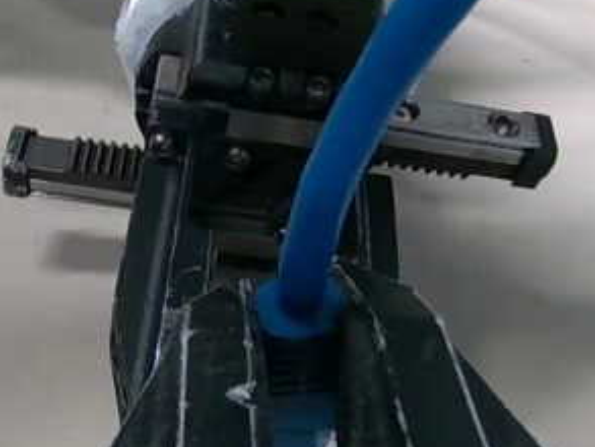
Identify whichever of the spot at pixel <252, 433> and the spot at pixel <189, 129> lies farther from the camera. spot at pixel <189, 129>
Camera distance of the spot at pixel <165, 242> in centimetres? 13.0
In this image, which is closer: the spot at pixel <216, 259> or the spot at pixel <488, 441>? spot at pixel <488, 441>
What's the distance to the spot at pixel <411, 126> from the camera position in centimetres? 14.9
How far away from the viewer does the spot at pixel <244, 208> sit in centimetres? 14.1
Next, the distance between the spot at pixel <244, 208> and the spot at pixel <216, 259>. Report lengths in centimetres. 1.1
